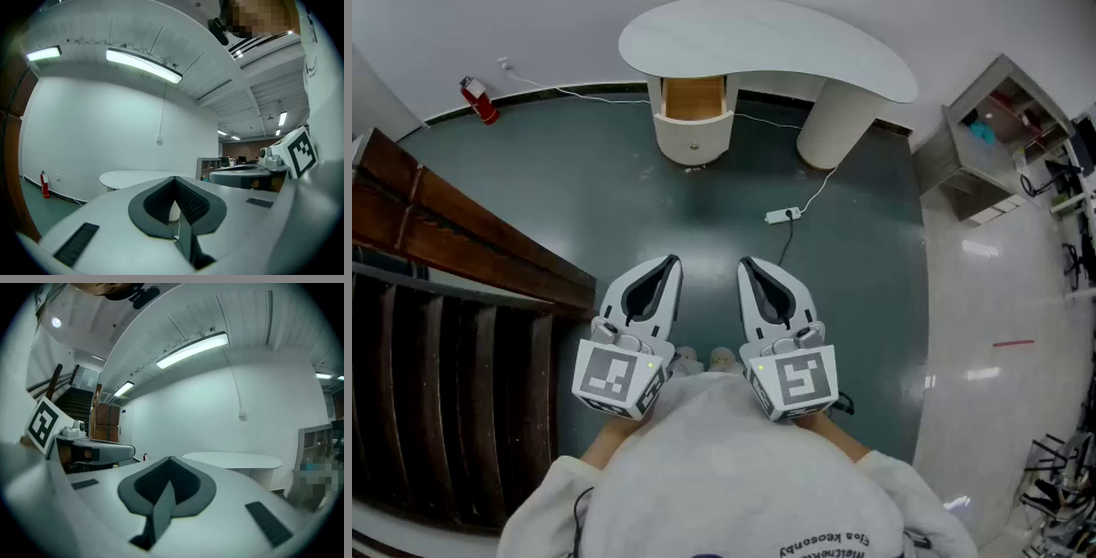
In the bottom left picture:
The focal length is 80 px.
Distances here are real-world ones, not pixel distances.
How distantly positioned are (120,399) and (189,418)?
3.697 m

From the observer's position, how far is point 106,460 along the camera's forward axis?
0.101 meters

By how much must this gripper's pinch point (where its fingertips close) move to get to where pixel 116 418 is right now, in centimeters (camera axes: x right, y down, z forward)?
(-41.5, -5.5, 43.0)

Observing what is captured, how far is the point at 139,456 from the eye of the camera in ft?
7.653

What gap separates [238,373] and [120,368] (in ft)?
8.426

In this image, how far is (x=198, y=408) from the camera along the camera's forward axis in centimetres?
141.1

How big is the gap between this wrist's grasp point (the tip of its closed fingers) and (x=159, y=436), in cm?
186.8

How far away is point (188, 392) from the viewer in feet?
5.102

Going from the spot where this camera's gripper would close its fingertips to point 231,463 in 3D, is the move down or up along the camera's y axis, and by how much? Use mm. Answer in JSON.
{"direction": "down", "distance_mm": 420}

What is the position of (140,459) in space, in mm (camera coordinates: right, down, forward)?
(-999, 1307, 2294)

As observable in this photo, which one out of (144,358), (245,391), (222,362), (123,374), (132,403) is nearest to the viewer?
(245,391)

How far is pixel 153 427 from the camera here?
206.1 cm

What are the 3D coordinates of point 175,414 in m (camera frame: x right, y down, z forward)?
(0.063, -0.073, 1.698)

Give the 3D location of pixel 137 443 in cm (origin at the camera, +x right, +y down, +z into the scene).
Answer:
(-113.8, 81.2, 245.9)

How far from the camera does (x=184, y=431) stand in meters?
1.541

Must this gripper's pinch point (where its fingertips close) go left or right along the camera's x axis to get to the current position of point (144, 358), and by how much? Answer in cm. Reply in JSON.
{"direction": "left", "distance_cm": 60.6}

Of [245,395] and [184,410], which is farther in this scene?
[184,410]

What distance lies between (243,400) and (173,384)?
1431 mm

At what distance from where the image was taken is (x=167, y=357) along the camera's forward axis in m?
1.110

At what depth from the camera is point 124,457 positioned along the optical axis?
12.6 centimetres

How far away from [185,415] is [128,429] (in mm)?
2366

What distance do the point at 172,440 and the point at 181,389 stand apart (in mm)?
1083

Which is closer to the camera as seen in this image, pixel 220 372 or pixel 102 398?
pixel 220 372

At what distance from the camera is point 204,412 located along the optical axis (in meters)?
1.347

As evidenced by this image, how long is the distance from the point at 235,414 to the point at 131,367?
242.9cm

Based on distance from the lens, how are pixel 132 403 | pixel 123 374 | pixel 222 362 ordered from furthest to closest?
1. pixel 132 403
2. pixel 123 374
3. pixel 222 362

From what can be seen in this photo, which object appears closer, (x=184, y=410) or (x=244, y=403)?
(x=244, y=403)
